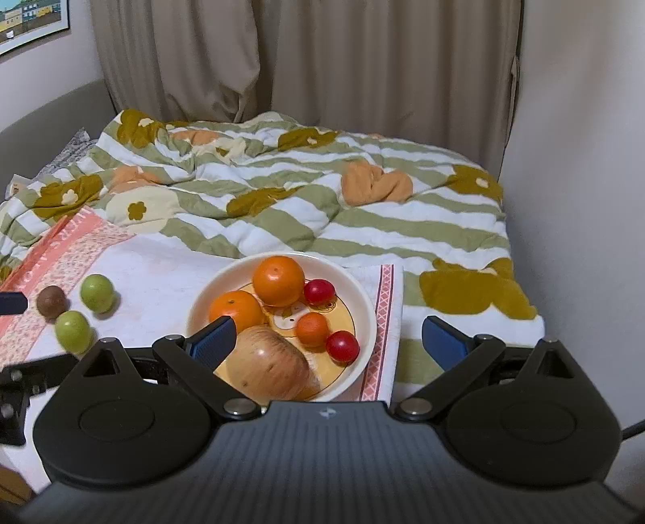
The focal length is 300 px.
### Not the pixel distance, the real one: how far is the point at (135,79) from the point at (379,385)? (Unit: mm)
The actual distance between the point at (135,79) and the point at (379,385) is close to 1850 millimeters.

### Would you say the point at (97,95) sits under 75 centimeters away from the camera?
no

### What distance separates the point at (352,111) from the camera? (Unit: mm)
The range from the camera to the point at (352,111) is 1305 millimeters.

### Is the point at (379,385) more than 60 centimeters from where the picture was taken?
no

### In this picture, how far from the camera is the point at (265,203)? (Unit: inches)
The point at (265,203) has a depth from the camera of 30.9 inches.

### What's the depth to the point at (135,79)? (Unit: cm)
The point at (135,79) has a depth from the camera of 124.9 centimeters.

